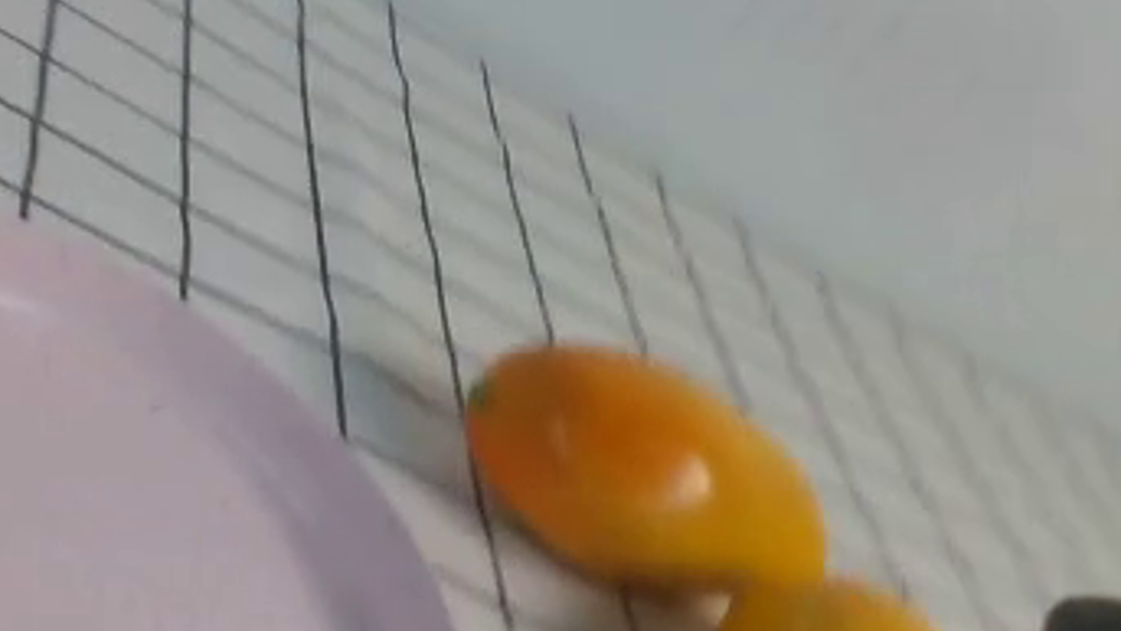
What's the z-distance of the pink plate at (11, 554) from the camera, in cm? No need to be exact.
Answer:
around 38 centimetres
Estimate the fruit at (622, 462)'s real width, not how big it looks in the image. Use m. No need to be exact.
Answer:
around 0.06 metres
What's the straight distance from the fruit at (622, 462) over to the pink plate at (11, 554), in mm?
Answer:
around 166 millimetres
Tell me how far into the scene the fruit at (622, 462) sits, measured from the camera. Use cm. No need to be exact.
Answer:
around 49 centimetres
